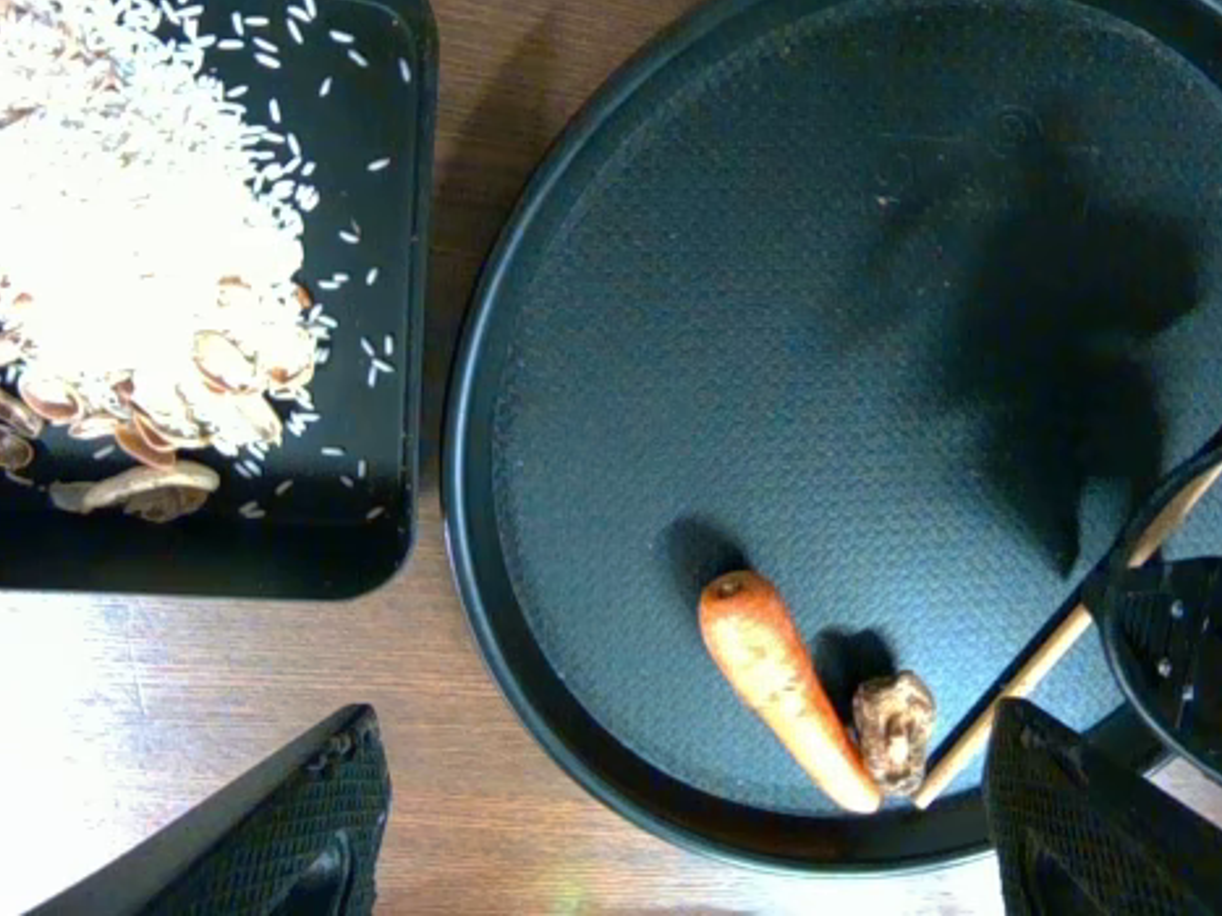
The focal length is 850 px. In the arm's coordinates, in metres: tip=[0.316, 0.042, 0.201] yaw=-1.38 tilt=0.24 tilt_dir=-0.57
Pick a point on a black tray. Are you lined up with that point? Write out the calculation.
Black tray: at (168, 563)
Spot straight below the gripper: (593, 375)
Offset right in the image ≈ -0.137 m
Offset up in the image ≈ -0.053 m
Image right, in the arm's axes = (cos(yaw), sin(yaw)) = (cos(-1.38), sin(-1.38)) = (0.190, -0.982)
Image up, in the arm's axes = (-sin(yaw), cos(yaw)) = (0.982, 0.190)
Move = offset right · image right + offset up · image up = -0.137 · (0.190, -0.982) + (-0.053) · (0.982, 0.190) = (-0.078, 0.124) m
Goal = tip + move = (0.316, 0.042) + (-0.078, 0.124) = (0.238, 0.166) m
Distance to move = √((-0.078)² + 0.124²) = 0.146 m
Lined up (within 0.02 m)? 0.146 ≥ 0.02, so no
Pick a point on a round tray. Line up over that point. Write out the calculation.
Round tray: at (718, 289)
Spot straight below the gripper: (593, 375)
Offset right in the image ≈ 0.042 m
Offset up in the image ≈ 0.029 m
Image right, in the arm's axes = (cos(yaw), sin(yaw)) = (cos(-1.38), sin(-1.38)) = (0.190, -0.982)
Image up, in the arm's axes = (-sin(yaw), cos(yaw)) = (0.982, 0.190)
Move = offset right · image right + offset up · image up = 0.042 · (0.190, -0.982) + 0.029 · (0.982, 0.190) = (0.036, -0.036) m
Goal = tip + move = (0.316, 0.042) + (0.036, -0.036) = (0.352, 0.006) m
Distance to move = √(0.036² + (-0.036)²) = 0.051 m
Lined up to begin with (within 0.02 m)? 0.051 ≥ 0.02, so no
